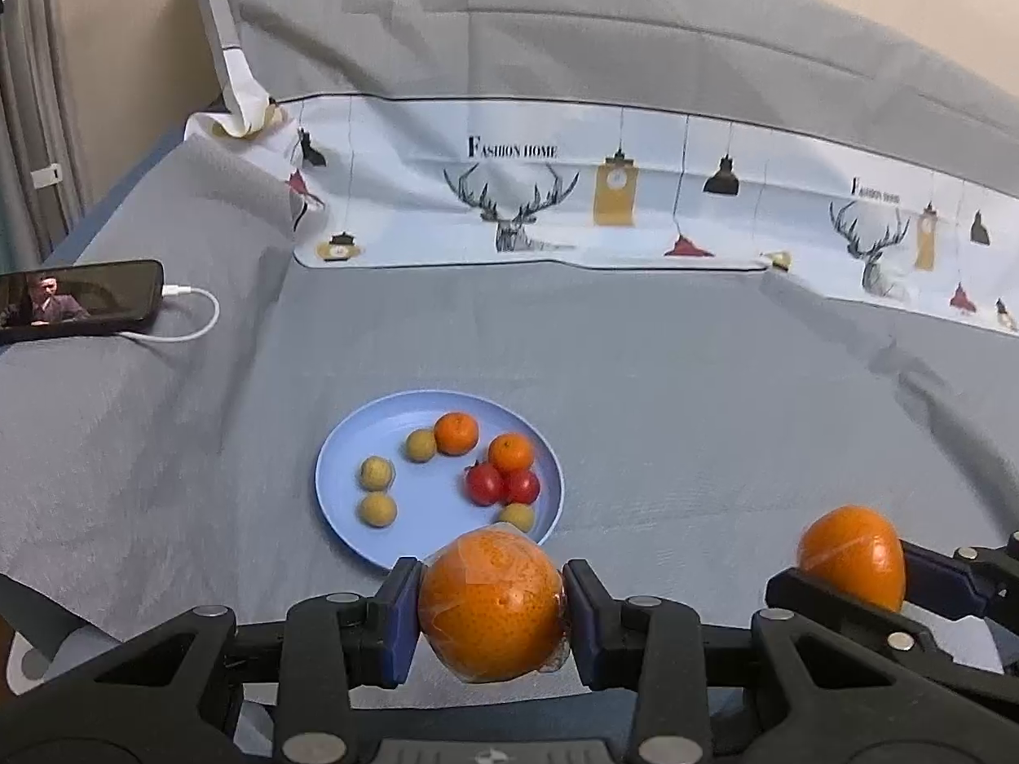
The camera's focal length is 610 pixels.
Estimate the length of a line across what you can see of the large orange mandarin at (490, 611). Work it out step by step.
Actual size ≈ 3.4 cm
Endpoints: (488, 527), (492, 681)
Size in the image = √((492 − 488)² + (681 − 527)²) = 154 px
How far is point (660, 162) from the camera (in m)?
0.789
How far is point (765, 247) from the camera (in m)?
0.840
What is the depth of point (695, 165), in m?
0.791
